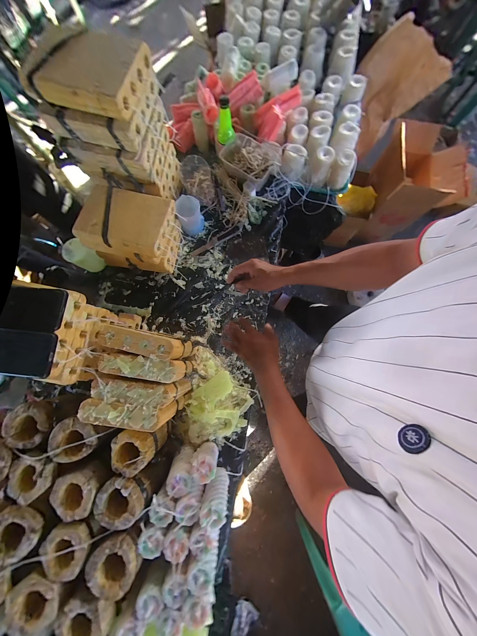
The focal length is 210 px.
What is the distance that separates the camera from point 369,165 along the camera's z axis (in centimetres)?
133.1

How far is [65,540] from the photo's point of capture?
1.370 ft

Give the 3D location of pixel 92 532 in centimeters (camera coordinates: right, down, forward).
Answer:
(-30.7, 45.2, 43.5)

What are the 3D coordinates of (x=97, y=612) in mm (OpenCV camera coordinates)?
(-275, 576, 404)

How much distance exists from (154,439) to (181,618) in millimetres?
333

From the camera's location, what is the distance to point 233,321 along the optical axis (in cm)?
65.4

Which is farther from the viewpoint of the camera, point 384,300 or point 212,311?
point 212,311

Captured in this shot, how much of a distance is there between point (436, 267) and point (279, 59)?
3.806ft

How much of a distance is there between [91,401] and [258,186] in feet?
2.594

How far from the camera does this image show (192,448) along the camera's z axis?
0.578 metres

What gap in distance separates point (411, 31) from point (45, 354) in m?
1.543

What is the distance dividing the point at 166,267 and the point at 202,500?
60.2 centimetres

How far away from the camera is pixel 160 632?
0.403 metres

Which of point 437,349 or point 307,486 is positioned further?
point 307,486

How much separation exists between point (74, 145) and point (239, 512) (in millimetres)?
1543

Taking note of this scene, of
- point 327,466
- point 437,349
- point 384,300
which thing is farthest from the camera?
point 327,466

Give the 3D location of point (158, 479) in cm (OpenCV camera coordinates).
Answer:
(-19.7, 39.7, 50.9)

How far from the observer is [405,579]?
0.530 feet

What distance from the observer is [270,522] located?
1281 mm

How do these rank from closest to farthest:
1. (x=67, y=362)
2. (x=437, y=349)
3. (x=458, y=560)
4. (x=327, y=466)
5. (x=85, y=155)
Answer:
(x=458, y=560)
(x=437, y=349)
(x=327, y=466)
(x=67, y=362)
(x=85, y=155)

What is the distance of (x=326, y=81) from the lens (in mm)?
754

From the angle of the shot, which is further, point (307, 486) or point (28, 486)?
point (28, 486)

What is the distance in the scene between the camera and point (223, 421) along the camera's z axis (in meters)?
0.587
